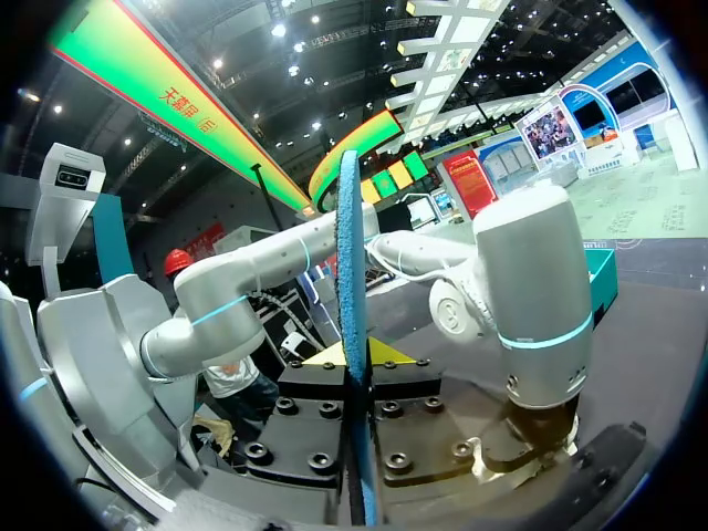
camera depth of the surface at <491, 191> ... 6.64 m
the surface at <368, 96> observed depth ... 6.33 m
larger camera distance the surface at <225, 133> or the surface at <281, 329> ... The surface at <225, 133>
